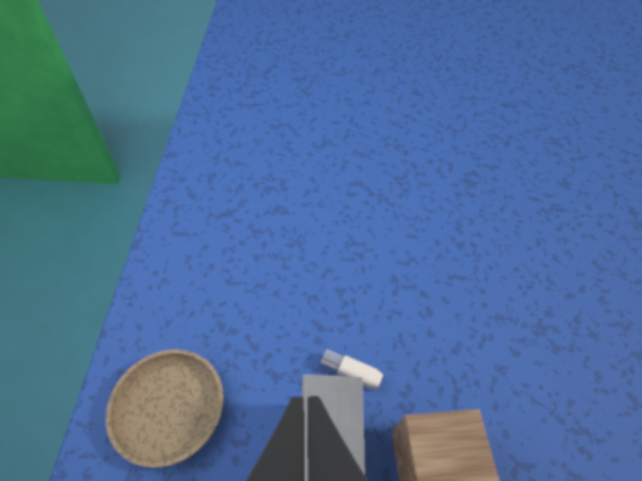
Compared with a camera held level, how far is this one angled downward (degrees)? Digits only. 55
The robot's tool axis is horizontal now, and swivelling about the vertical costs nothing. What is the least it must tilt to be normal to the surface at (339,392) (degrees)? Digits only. 90
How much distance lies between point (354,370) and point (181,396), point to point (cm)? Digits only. 13.0
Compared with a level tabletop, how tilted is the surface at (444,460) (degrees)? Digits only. 0
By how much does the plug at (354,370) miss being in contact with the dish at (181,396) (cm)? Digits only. 7.5
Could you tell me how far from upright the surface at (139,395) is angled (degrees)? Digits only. 89
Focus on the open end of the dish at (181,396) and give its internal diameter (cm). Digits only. 7.5
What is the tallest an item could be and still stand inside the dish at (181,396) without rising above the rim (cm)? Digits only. 1.1
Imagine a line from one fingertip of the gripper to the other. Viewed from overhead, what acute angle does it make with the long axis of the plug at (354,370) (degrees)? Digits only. 25
